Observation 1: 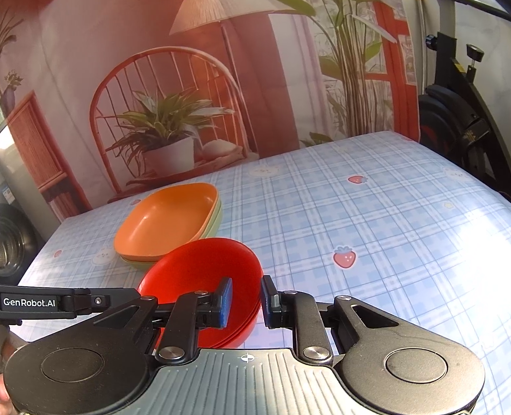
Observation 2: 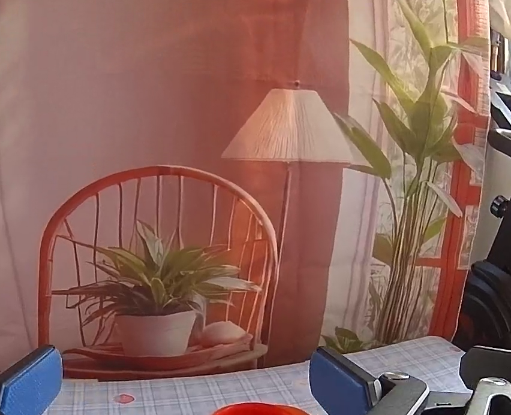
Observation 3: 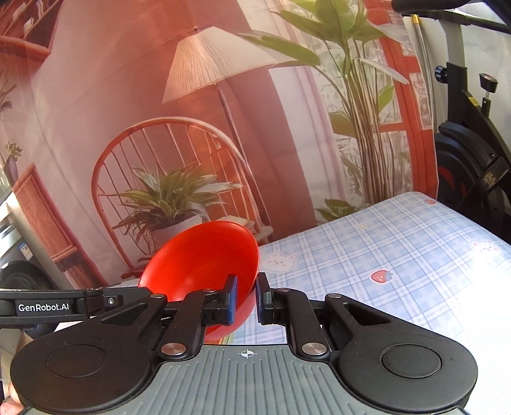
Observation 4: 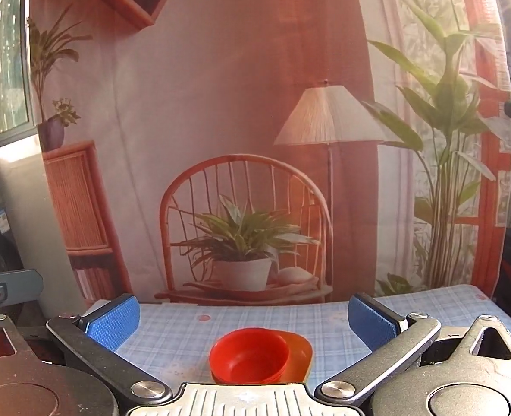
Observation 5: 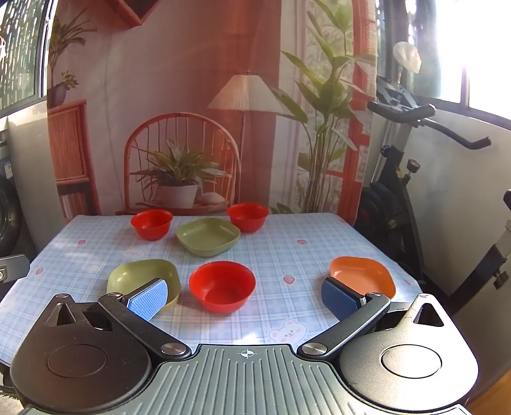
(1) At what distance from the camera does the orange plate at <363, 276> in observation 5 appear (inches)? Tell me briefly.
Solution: 20.1 inches, roughly.
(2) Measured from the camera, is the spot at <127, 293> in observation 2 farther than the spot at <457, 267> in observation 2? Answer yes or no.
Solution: no
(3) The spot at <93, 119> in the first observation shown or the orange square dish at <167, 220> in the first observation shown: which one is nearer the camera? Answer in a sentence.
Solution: The orange square dish at <167, 220> in the first observation shown is nearer the lens.
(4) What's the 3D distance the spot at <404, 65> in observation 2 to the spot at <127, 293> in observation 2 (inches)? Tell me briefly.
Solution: approx 26.6 inches
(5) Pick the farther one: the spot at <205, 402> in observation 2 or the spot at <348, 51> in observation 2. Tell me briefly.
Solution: the spot at <348, 51> in observation 2
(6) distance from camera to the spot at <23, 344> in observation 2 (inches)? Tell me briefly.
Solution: 27.4 inches.
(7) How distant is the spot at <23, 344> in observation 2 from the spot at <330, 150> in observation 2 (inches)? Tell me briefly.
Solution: About 25.8 inches apart.
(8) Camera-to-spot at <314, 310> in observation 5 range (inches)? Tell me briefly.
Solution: Roughly 17.0 inches.
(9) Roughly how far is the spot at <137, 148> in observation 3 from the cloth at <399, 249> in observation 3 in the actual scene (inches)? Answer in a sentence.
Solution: The distance is about 22.3 inches.
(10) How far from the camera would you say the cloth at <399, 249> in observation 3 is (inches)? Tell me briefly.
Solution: 12.5 inches from the camera.
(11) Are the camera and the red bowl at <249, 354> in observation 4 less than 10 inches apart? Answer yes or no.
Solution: no
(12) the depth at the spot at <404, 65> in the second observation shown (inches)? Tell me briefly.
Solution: 32.3 inches or so.
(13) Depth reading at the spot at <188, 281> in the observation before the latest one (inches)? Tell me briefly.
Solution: About 33.3 inches from the camera.
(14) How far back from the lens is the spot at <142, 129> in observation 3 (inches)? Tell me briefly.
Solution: About 18.7 inches.
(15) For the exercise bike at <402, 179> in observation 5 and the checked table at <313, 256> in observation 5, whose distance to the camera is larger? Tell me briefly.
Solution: The exercise bike.
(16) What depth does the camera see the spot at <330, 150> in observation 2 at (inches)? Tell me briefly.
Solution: Roughly 31.7 inches from the viewpoint.
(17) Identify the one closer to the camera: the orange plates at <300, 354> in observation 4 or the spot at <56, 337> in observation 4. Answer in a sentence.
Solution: That's the spot at <56, 337> in observation 4.
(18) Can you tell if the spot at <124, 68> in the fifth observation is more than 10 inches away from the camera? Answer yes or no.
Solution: yes
